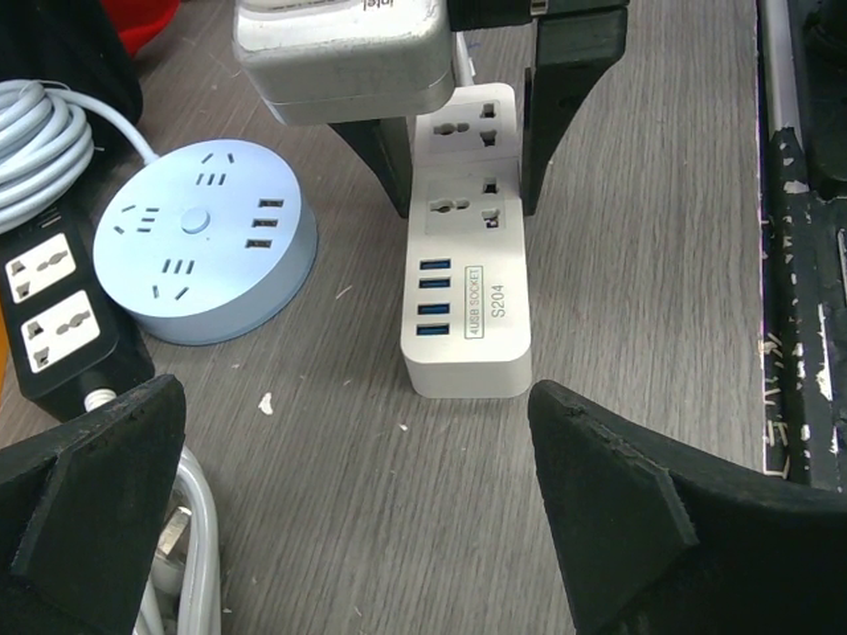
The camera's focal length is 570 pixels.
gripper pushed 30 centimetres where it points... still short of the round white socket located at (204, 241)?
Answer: No
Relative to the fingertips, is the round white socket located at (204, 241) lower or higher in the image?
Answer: Higher
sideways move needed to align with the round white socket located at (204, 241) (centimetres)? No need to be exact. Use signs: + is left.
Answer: 7
